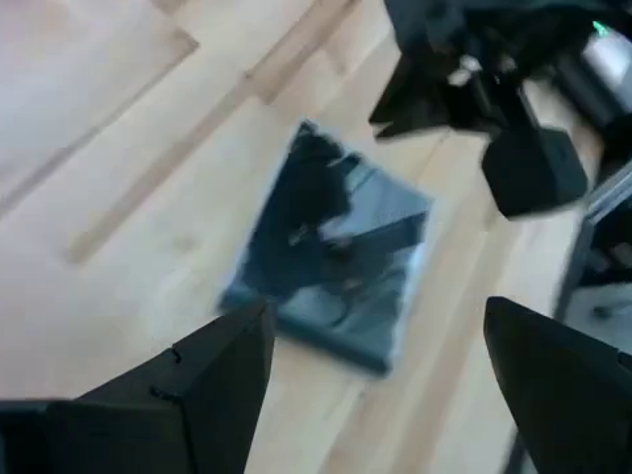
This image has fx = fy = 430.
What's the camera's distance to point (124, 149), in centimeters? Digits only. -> 25.1
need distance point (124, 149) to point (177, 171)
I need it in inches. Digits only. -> 1.2
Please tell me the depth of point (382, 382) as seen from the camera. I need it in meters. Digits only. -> 0.287
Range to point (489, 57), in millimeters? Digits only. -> 199
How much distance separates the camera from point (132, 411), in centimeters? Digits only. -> 4.8
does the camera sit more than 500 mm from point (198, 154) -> no
